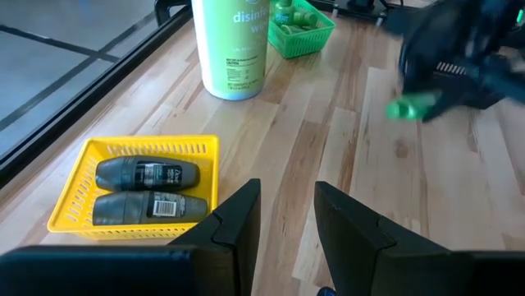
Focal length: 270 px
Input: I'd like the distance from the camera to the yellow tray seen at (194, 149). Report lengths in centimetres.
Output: about 32.3 centimetres
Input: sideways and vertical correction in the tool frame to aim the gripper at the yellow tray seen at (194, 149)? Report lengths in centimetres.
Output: left 9.6 centimetres / down 5.4 centimetres
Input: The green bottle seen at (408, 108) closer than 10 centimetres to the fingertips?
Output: no
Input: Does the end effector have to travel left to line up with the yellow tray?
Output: yes
